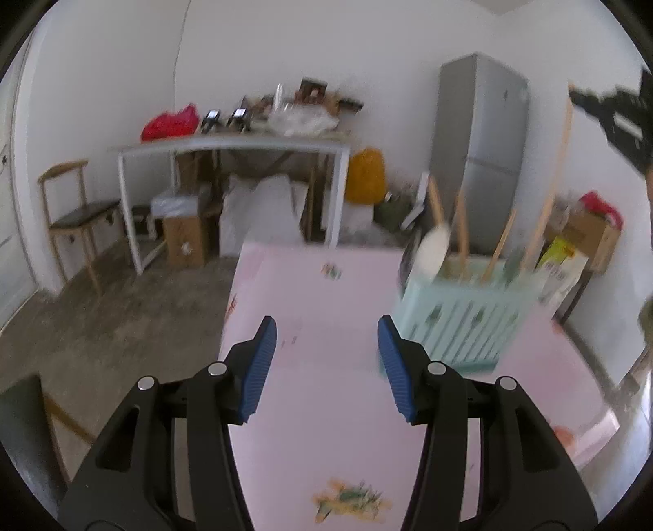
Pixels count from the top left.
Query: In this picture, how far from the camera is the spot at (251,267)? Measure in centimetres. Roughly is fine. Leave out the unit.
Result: 49
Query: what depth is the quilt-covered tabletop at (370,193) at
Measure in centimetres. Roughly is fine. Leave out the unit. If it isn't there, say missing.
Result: missing
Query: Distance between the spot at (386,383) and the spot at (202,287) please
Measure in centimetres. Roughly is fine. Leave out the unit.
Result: 112
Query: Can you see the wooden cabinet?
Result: Nope.
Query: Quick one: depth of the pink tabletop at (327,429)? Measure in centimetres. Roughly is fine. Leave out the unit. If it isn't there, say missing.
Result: 22
